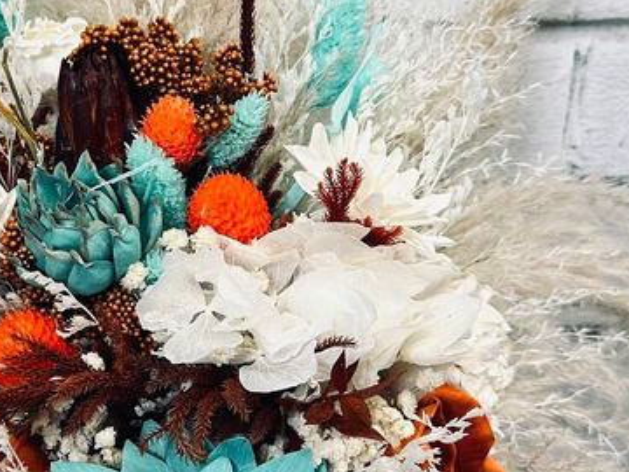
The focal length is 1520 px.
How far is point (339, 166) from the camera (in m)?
0.535
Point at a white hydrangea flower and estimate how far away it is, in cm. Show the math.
Pixel: (317, 306)
Edges: (142, 299), (498, 313)
Span in the image = sqrt((498 - 142)^2 + (313 - 299)^2) = 356 px
True span ≈ 12.0 cm
Distance from the camera = focal length * true span / span in the image = 1520 * 12.0 / 356 = 51.2 cm
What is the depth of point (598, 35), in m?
0.739
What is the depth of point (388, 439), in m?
0.532
